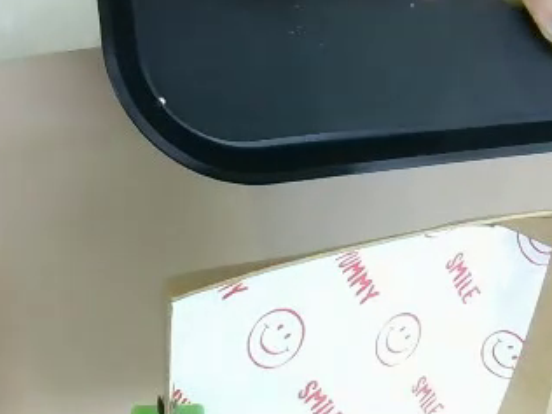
Which of the spot at pixel <102, 399> or the spot at pixel <381, 96> is the shorter distance from the camera?
Answer: the spot at pixel <381, 96>
Which object lies further away from the lens, the spot at pixel <510, 182> or the spot at pixel <72, 193>?
Answer: the spot at pixel <510, 182>
How far off is the spot at pixel <510, 182> from the spot at pixel <189, 114>? I need it in millimetres. No need to be exact.
Answer: 278 mm
Which is further into the scene, the spot at pixel <189, 114> or the spot at pixel <505, 241>?
Answer: the spot at pixel <189, 114>
depth from camera for the spot at pixel <336, 158>
I need it in millimetres. No need to be exact.
Answer: 256 mm
